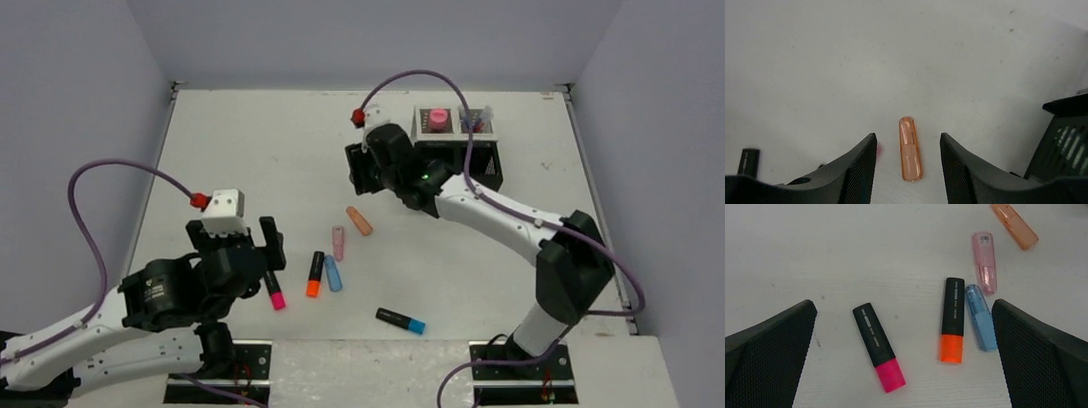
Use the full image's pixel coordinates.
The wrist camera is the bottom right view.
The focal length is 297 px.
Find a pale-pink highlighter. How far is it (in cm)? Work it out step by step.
Position in the image: (984, 262)
Edge pixels: (981, 231), (989, 295)
Span in the image = √((989 - 981)² + (295 - 231)²) = 64 px
True span ≈ 8.6 cm
Distance = focal length · true span / span in the image = 297 · 8.6 / 64 = 39.9 cm
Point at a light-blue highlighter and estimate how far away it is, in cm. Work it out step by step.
Position in the image: (979, 316)
Edge pixels: (973, 284), (989, 351)
Span in the image = √((989 - 973)² + (351 - 284)²) = 69 px
True span ≈ 8.4 cm
Distance = focal length · true span / span in the image = 297 · 8.4 / 69 = 36.2 cm
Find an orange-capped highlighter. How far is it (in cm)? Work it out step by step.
Position in the image: (951, 319)
Edge pixels: (950, 362), (955, 278)
Span in the image = √((955 - 950)² + (362 - 278)²) = 84 px
True span ≈ 10.4 cm
Distance = focal length · true span / span in the image = 297 · 10.4 / 84 = 36.8 cm
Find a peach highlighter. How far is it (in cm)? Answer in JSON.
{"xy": [1014, 223], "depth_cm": 40.8}
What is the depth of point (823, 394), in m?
0.333
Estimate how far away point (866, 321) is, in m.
0.347
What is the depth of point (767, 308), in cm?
34.8
